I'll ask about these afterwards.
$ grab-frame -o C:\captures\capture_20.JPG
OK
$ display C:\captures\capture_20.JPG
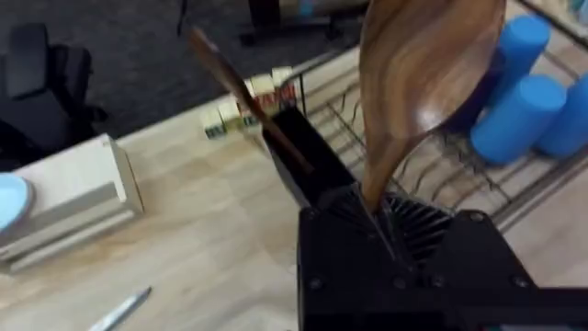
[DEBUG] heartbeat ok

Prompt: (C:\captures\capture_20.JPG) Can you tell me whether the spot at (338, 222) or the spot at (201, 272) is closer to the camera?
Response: the spot at (338, 222)

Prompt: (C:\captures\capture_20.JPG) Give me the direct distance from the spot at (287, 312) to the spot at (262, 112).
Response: 242 mm

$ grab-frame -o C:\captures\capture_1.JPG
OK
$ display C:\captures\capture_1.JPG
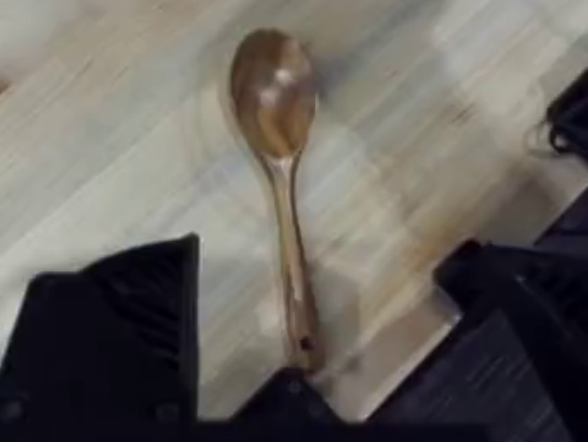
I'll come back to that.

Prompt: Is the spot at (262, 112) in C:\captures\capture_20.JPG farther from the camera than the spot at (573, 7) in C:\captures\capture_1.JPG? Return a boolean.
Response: false

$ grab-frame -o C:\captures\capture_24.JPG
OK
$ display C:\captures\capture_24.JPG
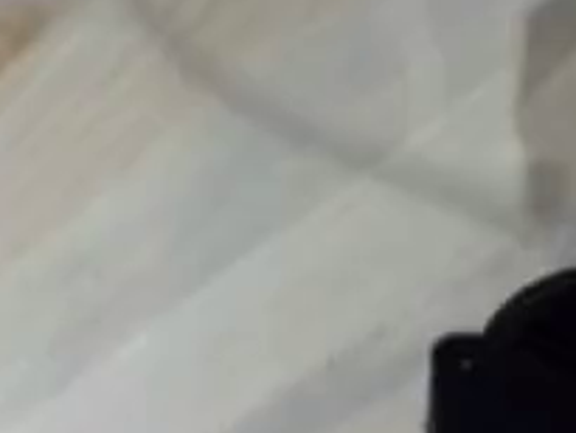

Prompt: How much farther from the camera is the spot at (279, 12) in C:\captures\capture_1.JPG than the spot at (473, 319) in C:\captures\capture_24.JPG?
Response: 168 mm

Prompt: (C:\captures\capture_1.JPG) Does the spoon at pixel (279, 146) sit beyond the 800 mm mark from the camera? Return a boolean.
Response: false

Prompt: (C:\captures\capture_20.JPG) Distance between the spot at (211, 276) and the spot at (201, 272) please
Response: 15 mm

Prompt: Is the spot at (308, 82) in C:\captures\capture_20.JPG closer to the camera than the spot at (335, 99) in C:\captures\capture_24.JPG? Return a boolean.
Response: false

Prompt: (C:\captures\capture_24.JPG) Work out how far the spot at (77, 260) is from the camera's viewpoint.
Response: 356 mm

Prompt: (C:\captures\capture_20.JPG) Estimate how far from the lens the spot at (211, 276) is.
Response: 430 mm

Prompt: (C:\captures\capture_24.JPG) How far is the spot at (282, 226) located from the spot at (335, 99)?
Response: 47 mm

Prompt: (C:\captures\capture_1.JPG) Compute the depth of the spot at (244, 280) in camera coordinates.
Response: 464 mm

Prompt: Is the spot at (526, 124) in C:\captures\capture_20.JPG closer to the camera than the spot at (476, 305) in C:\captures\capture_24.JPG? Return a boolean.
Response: false

